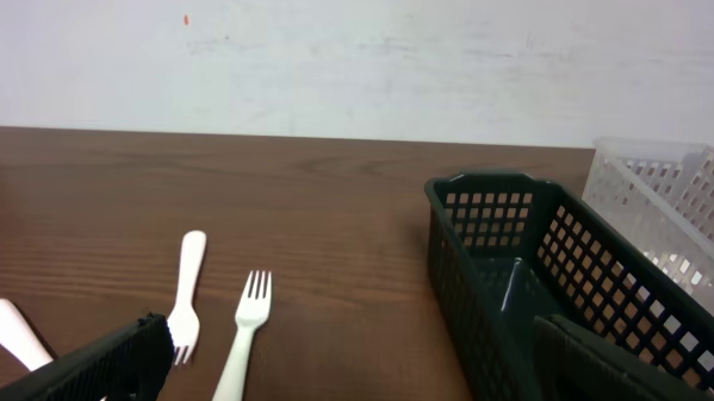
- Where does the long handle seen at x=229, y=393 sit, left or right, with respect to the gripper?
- Hmm, left.
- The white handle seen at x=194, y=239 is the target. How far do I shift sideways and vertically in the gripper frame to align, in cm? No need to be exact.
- The sideways and vertical offset from the gripper's axis to the white handle seen at x=194, y=239 is 15 cm to the left and 13 cm down.
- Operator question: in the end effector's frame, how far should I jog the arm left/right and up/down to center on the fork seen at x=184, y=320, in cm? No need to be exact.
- The sideways and vertical offset from the gripper's axis to the fork seen at x=184, y=320 is 12 cm to the left and 14 cm down.
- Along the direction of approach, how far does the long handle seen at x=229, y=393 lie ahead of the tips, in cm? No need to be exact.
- The long handle seen at x=229, y=393: 10 cm.
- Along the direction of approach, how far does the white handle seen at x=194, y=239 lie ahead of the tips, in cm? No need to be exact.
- 25 cm along the approach axis.
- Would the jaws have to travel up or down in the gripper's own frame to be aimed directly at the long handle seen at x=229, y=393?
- For pointing at the long handle seen at x=229, y=393, the required vertical shift in gripper coordinates is down.
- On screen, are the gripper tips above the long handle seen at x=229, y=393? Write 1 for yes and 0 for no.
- 1.
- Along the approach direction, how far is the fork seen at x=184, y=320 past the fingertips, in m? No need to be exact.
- 0.15 m or so.
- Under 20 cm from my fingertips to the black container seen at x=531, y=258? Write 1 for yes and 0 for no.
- 0
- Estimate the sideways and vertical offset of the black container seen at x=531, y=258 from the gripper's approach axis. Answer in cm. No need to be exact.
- It's 18 cm to the right and 14 cm down in the gripper's frame.
